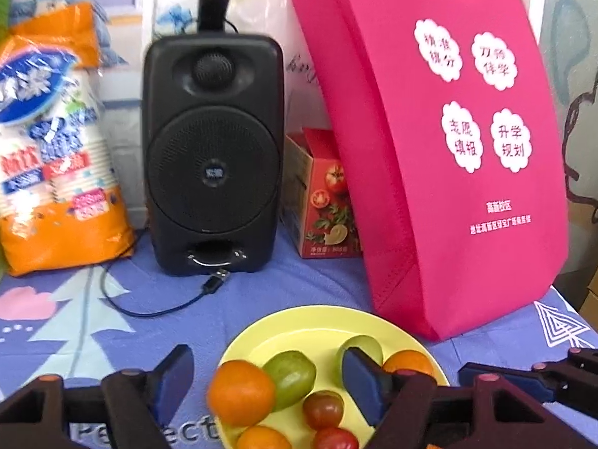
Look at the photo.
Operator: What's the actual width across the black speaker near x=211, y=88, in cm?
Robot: About 12.3 cm, judging by the image.
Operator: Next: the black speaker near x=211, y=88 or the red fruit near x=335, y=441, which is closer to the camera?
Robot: The red fruit is in front.
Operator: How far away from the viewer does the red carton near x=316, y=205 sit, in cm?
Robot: Approximately 38.2 cm.
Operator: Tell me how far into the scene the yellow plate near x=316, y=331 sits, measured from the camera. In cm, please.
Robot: It's about 32.5 cm away.
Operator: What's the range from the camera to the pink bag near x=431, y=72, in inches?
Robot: I'd estimate 12.3 in.
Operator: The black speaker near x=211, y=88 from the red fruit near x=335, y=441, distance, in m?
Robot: The distance is about 0.284 m.
